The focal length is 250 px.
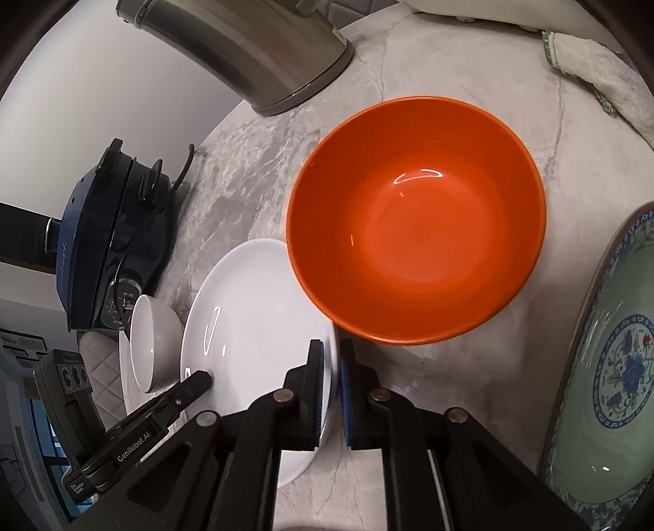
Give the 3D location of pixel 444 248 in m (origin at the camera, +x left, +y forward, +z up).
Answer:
(-0.060, 0.119, 0.018)

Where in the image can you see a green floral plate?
(604, 387)

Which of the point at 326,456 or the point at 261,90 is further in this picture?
the point at 261,90

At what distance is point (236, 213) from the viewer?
254mm

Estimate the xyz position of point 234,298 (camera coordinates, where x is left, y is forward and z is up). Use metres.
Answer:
(0.082, 0.208, -0.013)

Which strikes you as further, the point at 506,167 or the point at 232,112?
the point at 232,112

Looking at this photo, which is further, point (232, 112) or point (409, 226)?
point (232, 112)

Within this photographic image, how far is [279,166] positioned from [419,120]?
160 mm

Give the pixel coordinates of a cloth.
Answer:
(592, 73)

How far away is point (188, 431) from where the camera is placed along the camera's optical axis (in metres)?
0.06

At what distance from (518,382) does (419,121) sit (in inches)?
5.87

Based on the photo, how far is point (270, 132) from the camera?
0.831 ft

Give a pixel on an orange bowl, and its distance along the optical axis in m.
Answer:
(416, 220), 0.130 m

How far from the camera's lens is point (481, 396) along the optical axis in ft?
0.35

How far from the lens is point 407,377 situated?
13.2 centimetres

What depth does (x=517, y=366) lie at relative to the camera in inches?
3.93

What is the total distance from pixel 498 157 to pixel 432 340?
86 millimetres

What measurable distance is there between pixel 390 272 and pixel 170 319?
231mm

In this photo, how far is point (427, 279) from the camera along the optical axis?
121 mm

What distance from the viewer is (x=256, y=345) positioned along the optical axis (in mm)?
195
